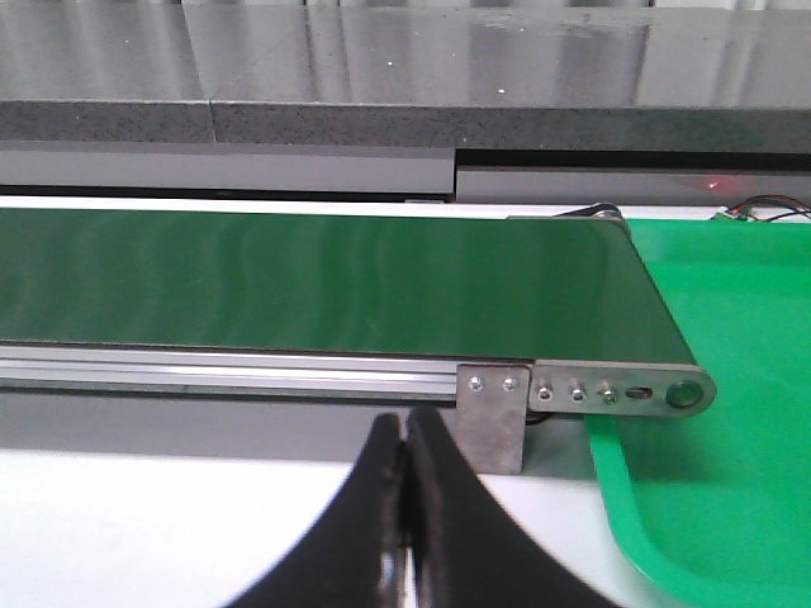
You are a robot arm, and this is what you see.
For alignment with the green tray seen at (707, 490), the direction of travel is right.
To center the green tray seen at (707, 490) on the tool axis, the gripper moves 14.5 centimeters right and 12.9 centimeters down.
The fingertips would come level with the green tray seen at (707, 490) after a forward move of 15.6 centimeters.
